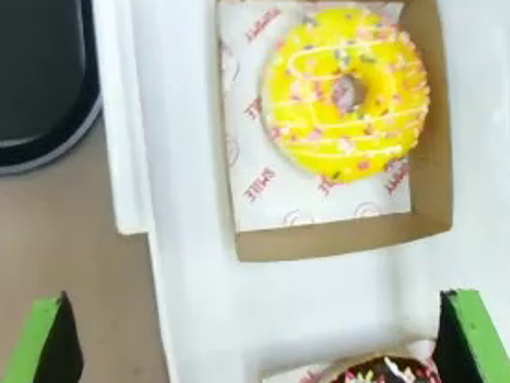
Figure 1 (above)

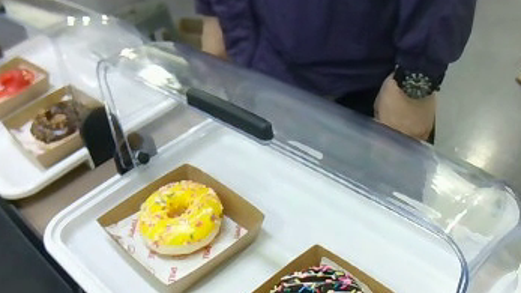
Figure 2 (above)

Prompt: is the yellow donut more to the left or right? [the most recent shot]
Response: left

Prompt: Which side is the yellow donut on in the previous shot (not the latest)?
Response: right

